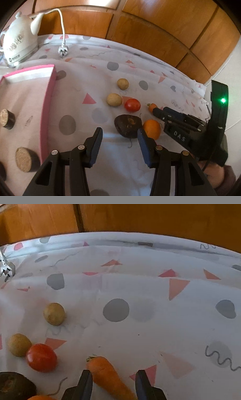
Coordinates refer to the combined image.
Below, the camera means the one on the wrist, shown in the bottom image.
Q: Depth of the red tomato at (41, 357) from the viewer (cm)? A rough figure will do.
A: 12
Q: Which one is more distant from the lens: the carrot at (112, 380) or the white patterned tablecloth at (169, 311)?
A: white patterned tablecloth
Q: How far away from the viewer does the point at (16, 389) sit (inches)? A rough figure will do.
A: 4
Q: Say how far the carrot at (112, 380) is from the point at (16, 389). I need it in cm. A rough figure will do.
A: 8
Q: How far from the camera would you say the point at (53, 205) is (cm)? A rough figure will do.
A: 30
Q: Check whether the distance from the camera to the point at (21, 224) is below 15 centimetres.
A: No
